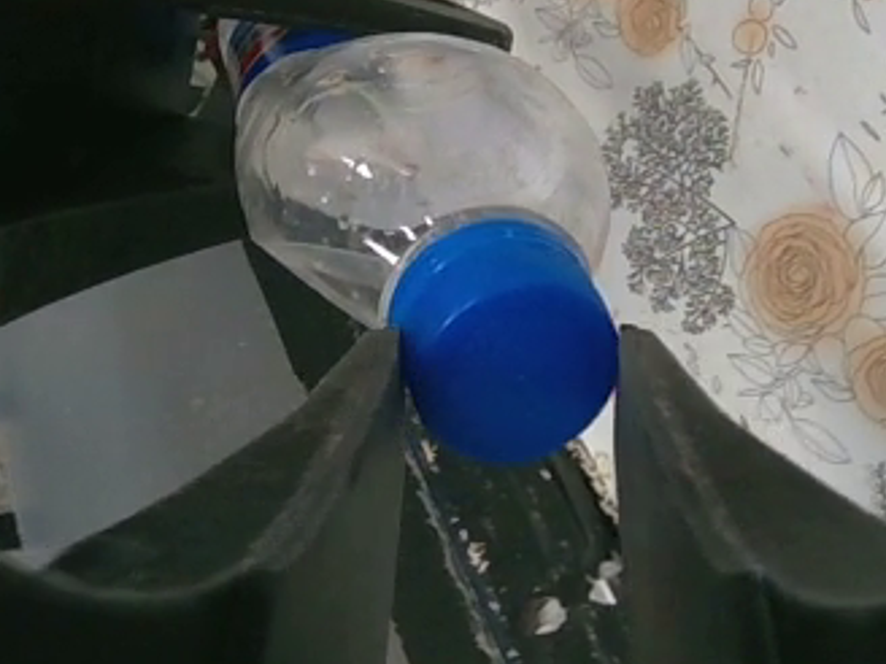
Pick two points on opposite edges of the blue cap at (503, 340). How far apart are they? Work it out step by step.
True size ≈ 3.4 cm
Edges: (448, 229), (558, 449)
Apparent size = √((558 - 448)² + (449 - 229)²) = 246 px
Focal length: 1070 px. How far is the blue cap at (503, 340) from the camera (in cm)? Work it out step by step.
Depth = focal length × true size / apparent size = 1070 × 3.4 / 246 = 14.8 cm
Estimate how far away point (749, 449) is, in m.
0.098
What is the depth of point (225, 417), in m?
0.565
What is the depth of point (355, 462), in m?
0.096
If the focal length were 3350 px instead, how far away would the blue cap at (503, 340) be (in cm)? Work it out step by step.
Depth = focal length × true size / apparent size = 3350 × 3.4 / 246 = 46.3 cm
